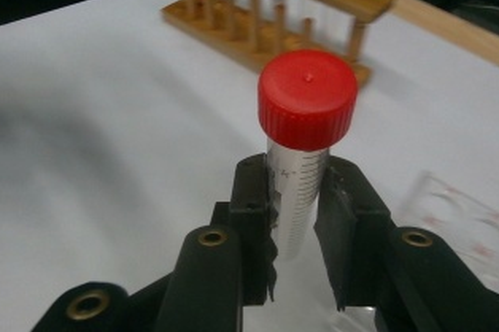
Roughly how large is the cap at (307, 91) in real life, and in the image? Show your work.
True size ≈ 1.8 cm
Opposite edges: (303, 150), (310, 52)
Size in pixels = sqrt((310 - 303)^2 + (150 - 52)^2) = 98 px
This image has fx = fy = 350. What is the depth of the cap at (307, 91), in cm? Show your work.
Depth = focal length * true size / size in pixels = 350 * 1.8 / 98 = 6.4 cm
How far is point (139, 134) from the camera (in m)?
0.30
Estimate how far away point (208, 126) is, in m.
0.30
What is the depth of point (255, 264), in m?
0.08
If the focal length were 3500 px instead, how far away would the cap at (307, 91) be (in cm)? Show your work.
Depth = focal length * true size / size in pixels = 3500 * 1.8 / 98 = 64.3 cm
